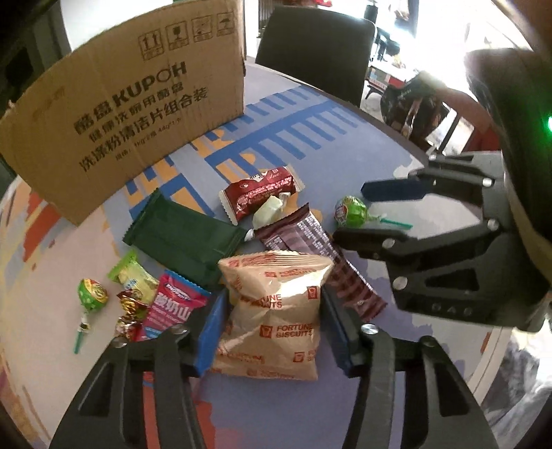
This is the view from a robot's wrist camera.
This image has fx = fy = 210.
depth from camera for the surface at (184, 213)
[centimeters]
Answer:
about 15 cm
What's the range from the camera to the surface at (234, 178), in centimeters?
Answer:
about 18 cm
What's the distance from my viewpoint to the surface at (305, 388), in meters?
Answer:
about 0.11 m
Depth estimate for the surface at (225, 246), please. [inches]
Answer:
about 6 in
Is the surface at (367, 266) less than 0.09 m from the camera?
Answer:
nope
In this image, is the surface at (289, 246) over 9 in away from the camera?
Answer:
nope
